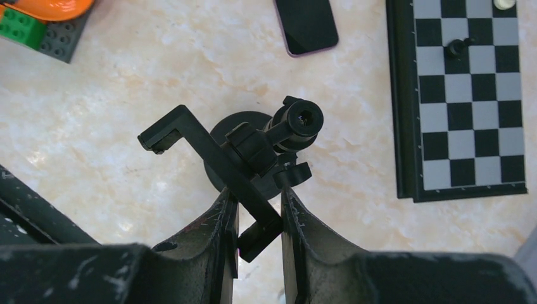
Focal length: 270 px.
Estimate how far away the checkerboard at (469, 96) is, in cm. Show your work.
True size ~ 16.0 cm
Edges: (394, 101), (520, 94)
Apparent size = sqrt((520 - 394)**2 + (101 - 94)**2) = 126 px
Depth = focal length * true size / apparent size = 270 * 16.0 / 126 = 34.3 cm
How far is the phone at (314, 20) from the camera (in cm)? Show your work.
True size ~ 6.9 cm
Edges: (282, 29), (332, 16)
Apparent size = sqrt((332 - 282)**2 + (29 - 16)**2) = 52 px
Depth = focal length * true size / apparent size = 270 * 6.9 / 52 = 35.8 cm
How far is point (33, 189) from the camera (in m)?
0.33
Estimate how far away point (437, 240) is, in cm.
38.1
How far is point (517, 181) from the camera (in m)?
0.35
